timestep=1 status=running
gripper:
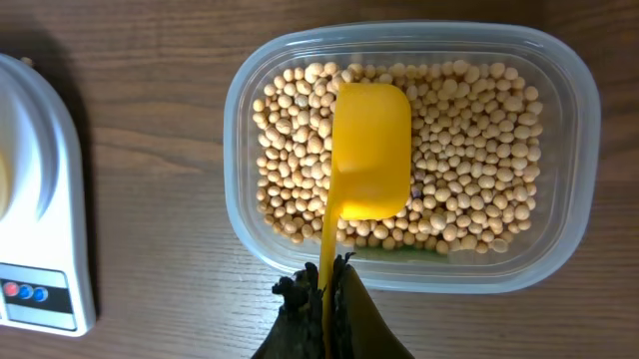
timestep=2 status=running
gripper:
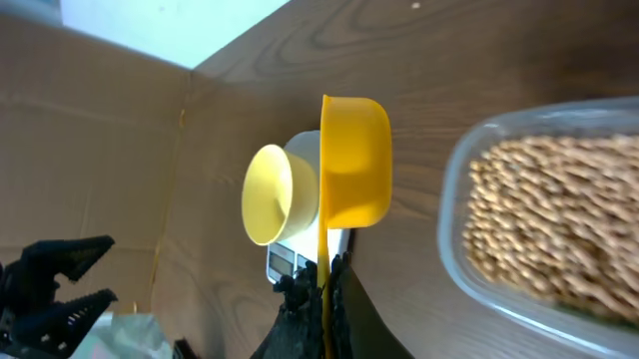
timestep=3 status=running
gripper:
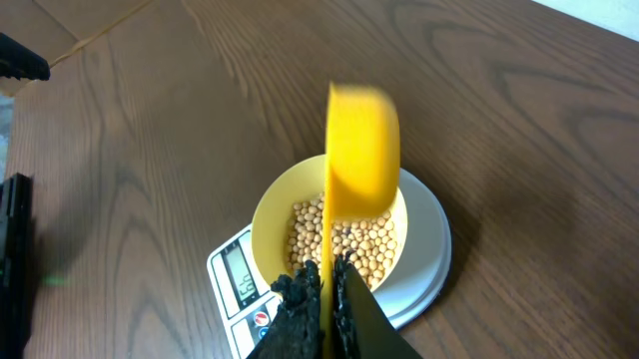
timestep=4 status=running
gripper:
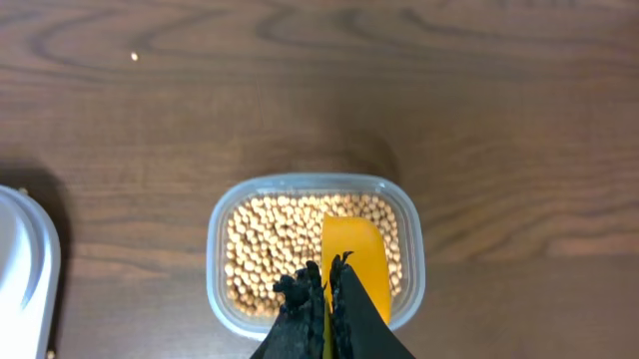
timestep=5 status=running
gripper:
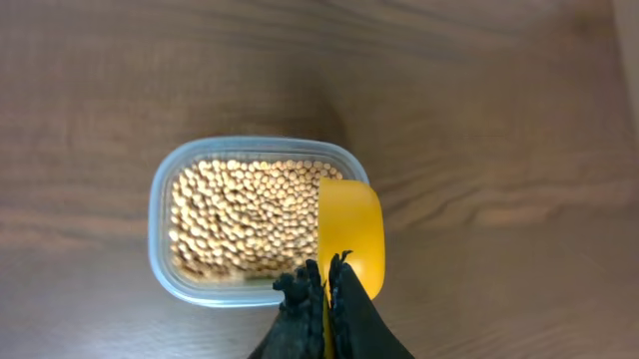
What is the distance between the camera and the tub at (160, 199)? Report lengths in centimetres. 22.1
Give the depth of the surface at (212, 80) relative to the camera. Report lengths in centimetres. 31.3
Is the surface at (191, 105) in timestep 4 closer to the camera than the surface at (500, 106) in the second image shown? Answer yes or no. No
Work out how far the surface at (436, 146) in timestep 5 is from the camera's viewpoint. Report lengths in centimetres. 36.4
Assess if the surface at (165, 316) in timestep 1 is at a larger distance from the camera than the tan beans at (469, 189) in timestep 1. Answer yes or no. Yes
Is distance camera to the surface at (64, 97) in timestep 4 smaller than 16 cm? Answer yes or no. No
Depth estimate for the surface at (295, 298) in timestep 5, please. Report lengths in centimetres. 8.0
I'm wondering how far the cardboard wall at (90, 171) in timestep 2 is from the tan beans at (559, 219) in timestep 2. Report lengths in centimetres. 109.9
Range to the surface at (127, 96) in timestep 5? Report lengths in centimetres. 29.2
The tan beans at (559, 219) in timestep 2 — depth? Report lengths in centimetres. 18.0
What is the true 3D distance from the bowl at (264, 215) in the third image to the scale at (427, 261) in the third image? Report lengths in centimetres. 13.2
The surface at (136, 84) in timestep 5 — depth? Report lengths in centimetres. 29.6
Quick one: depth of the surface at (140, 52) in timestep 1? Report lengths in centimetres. 23.4
